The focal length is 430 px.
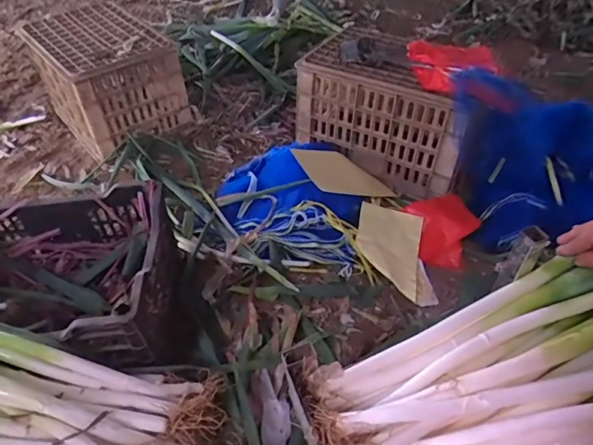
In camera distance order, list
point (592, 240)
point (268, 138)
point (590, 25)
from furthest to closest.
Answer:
point (590, 25) → point (268, 138) → point (592, 240)

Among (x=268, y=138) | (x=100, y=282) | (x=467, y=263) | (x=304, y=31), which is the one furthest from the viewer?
(x=304, y=31)

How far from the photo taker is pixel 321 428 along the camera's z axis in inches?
18.96

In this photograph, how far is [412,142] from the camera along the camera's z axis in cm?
114.3

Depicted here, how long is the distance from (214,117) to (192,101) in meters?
0.116

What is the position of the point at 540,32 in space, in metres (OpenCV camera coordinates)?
(1.187, -0.922, 2.107)

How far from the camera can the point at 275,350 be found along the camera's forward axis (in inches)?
33.91

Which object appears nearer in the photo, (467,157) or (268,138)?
(467,157)

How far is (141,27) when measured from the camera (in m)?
1.358

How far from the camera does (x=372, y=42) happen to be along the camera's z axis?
1205mm

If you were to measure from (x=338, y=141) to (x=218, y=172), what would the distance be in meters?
0.378

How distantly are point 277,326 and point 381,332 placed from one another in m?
0.225

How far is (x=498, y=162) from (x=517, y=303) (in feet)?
2.270

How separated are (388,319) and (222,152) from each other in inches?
29.68

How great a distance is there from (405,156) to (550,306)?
2.207ft

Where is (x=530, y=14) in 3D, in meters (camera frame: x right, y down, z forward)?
(1.189, -1.056, 2.205)

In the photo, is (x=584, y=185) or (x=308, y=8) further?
(x=308, y=8)

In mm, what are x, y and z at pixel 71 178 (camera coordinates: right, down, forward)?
(-688, -134, 1327)

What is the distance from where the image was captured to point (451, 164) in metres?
1.147

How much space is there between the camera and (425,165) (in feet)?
3.847

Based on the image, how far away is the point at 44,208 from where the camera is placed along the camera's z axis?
2.897ft

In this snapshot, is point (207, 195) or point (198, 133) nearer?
point (207, 195)

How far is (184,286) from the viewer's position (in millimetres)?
942
